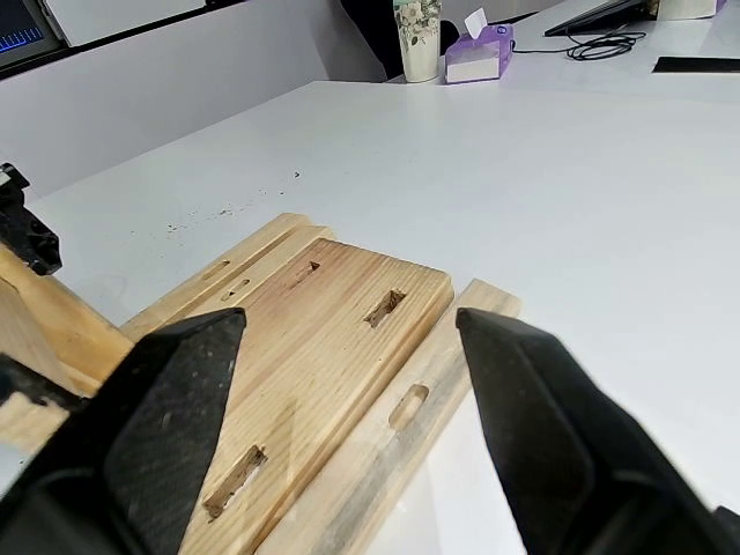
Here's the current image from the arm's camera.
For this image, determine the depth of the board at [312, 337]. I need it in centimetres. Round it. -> approx. 21 cm
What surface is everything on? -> A smooth white tabletop
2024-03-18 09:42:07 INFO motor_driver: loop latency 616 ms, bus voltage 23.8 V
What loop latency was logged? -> 616 ms
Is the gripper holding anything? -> No, its black jaws are open and nothing is gripped between them.
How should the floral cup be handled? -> Grip it gently and keep it upright
